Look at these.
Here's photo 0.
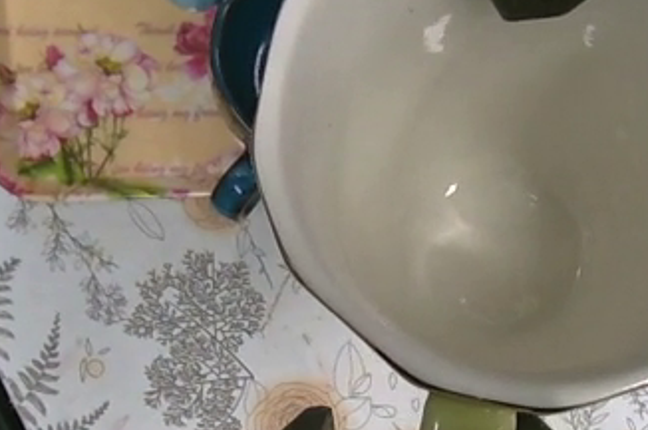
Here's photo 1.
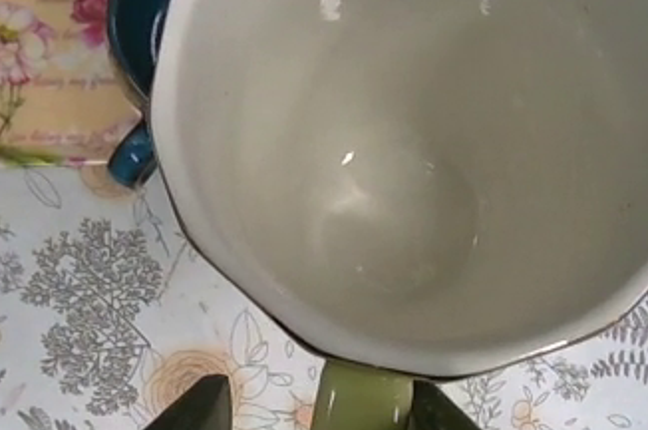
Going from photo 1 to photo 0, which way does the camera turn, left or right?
left

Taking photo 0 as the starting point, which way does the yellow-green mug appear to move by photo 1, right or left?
left

